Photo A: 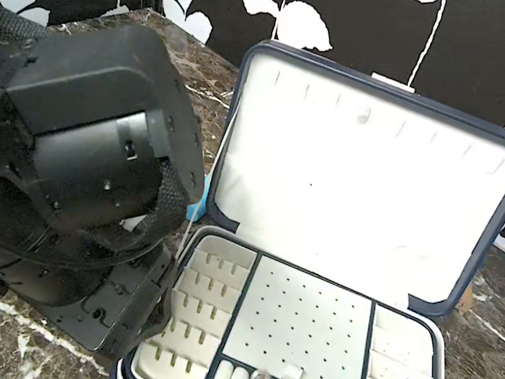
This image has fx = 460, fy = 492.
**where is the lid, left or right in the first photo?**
right

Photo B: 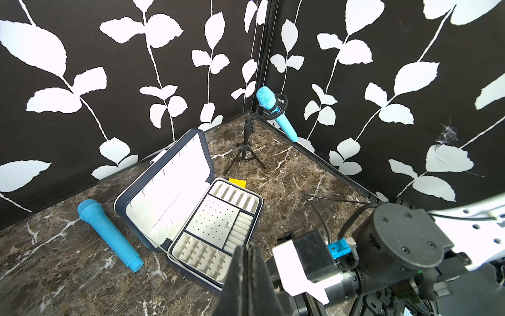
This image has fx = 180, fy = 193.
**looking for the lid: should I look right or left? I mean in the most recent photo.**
left

